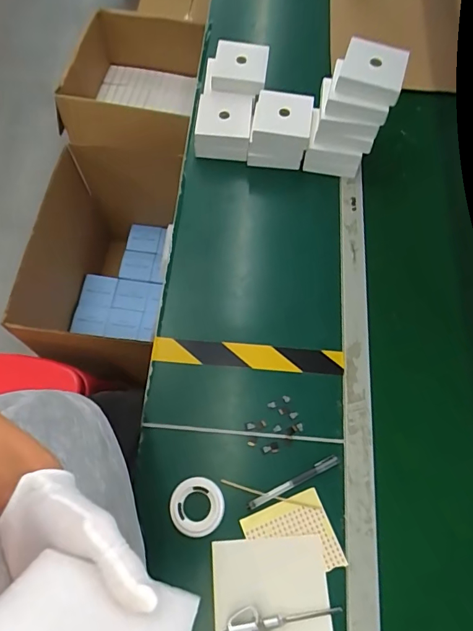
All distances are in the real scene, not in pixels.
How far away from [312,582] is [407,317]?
647mm

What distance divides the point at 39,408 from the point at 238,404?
0.318m

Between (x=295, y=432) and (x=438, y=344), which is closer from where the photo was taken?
(x=295, y=432)

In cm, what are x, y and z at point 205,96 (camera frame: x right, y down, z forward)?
(-5.9, -41.5, 82.6)

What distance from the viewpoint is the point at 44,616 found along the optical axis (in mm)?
219

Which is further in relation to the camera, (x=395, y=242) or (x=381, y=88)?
(x=395, y=242)

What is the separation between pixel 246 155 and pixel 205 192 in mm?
104

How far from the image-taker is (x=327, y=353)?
696 millimetres

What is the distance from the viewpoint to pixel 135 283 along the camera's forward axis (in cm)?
146.7

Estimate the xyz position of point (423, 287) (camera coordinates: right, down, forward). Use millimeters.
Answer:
(431, -63, 1004)

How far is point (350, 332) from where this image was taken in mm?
708

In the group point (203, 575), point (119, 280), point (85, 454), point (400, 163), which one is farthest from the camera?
point (119, 280)

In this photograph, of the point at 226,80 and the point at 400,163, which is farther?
the point at 400,163

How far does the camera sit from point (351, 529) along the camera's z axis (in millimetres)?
598

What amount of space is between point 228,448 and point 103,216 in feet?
3.381

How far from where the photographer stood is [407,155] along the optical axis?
0.931m

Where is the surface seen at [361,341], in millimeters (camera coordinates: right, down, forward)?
(202, 42, 706)

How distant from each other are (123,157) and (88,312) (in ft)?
1.624

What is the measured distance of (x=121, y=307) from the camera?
142.5cm

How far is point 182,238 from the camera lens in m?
0.794

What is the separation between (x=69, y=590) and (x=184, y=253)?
60.4cm

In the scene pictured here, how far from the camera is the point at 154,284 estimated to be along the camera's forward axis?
1.466 meters

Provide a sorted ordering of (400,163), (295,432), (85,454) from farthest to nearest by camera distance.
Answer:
(400,163) > (295,432) > (85,454)
